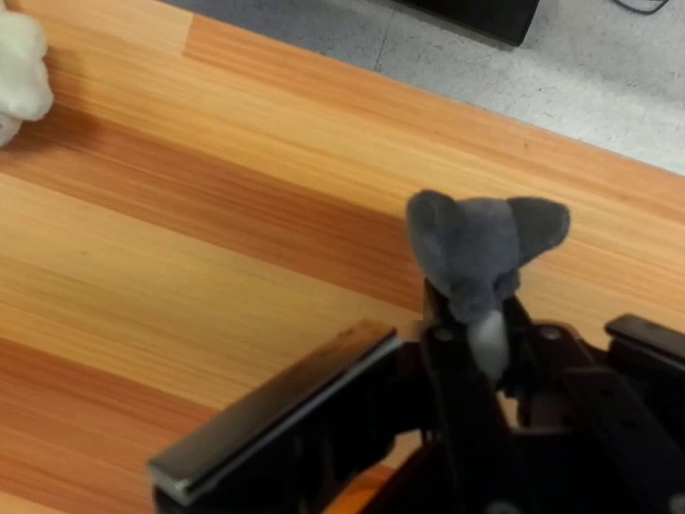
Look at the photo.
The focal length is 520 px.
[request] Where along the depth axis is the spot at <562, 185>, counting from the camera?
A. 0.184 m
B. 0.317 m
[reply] A
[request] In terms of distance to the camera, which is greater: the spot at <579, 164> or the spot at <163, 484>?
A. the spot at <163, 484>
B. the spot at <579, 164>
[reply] B
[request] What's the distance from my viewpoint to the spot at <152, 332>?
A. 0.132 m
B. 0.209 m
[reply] B
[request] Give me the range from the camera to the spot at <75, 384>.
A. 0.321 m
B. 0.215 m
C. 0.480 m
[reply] B
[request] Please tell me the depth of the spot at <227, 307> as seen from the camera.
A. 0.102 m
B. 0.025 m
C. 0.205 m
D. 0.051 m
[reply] C
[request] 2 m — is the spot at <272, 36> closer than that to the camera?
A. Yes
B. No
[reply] A
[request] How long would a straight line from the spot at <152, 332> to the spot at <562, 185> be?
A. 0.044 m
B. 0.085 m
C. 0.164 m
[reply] C
